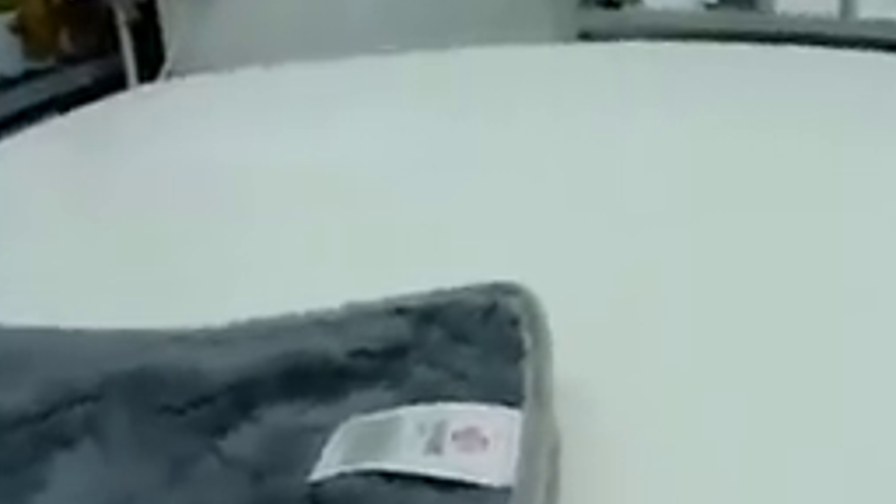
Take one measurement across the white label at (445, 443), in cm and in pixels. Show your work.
Real span ≈ 5.2 cm
Edges: (328, 439), (521, 447)
Span in pixels = √((521 - 328)² + (447 - 439)²) = 193 px
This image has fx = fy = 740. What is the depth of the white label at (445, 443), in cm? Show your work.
Distance from the camera = focal length × real span / span in pixels = 740 × 5.2 / 193 = 19.9 cm
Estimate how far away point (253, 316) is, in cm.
32.8
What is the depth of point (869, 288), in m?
0.275
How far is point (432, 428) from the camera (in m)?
0.194
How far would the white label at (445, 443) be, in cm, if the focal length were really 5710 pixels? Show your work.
Distance from the camera = focal length × real span / span in pixels = 5710 × 5.2 / 193 = 153.8 cm
